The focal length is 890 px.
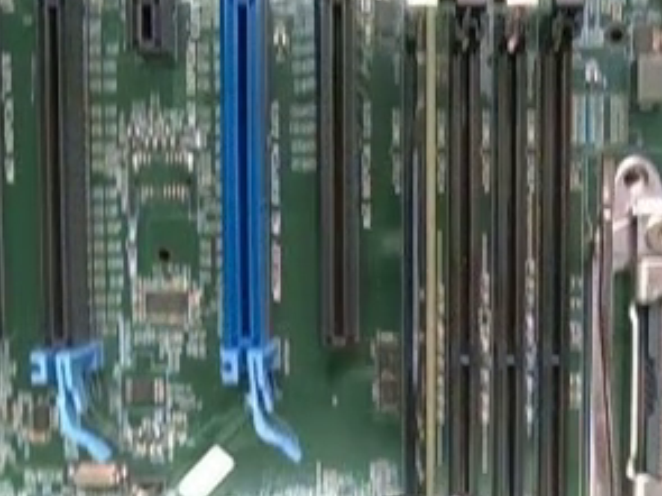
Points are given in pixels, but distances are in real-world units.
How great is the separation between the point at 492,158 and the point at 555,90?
2.1 cm

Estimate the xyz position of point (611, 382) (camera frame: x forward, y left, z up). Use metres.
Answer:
(0.199, -0.064, -0.031)

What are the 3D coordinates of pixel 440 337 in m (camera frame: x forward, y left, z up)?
(0.201, -0.025, -0.020)

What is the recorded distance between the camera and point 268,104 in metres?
0.200

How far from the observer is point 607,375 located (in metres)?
0.198

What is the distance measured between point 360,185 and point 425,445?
0.061 metres

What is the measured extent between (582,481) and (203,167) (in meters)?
0.113

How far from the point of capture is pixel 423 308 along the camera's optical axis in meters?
0.201

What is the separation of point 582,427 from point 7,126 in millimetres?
148

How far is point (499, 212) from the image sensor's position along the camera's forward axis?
0.649 feet

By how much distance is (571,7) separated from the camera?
17.9 centimetres

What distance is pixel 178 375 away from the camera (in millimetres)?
206

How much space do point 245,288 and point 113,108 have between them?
51mm

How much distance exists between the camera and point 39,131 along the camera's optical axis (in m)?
0.203

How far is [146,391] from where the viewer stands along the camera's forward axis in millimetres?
206

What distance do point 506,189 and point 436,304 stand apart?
3.0cm

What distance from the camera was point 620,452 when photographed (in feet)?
0.656

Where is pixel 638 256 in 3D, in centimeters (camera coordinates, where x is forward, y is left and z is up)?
(19.5, -6.9, -0.2)
